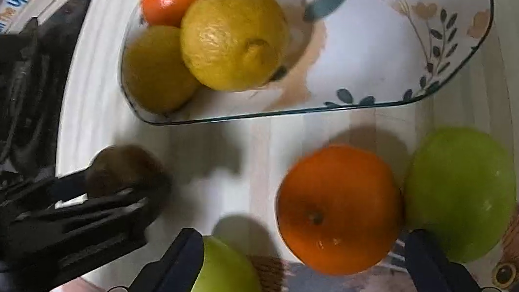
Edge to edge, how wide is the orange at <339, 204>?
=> 5.7 cm
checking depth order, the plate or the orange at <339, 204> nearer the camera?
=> The orange
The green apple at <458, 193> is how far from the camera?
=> 10.6 cm
